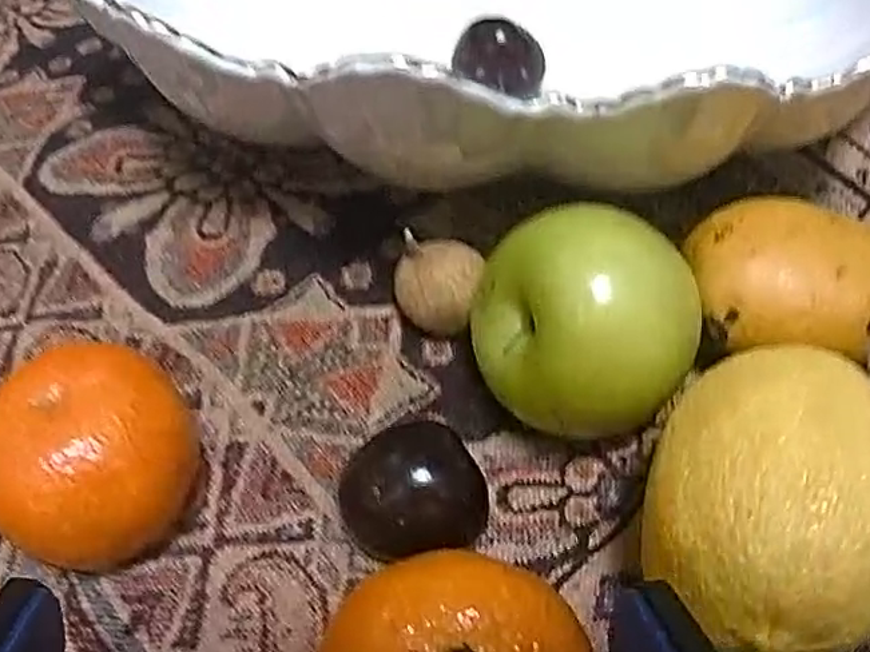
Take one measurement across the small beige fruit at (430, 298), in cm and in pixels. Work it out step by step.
Physical size ≈ 2.2 cm
Opposite edges: (422, 332), (446, 238)
Size in pixels = √((446 − 422)² + (332 − 238)²) = 97 px
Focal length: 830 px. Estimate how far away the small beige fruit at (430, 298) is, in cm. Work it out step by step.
Depth = focal length × physical size ÷ size in pixels = 830 × 2.2 ÷ 97 = 18.8 cm
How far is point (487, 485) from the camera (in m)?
0.156
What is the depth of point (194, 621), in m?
0.155
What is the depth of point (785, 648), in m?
0.113
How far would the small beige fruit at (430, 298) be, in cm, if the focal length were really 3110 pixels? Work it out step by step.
Depth = focal length × physical size ÷ size in pixels = 3110 × 2.2 ÷ 97 = 70.5 cm
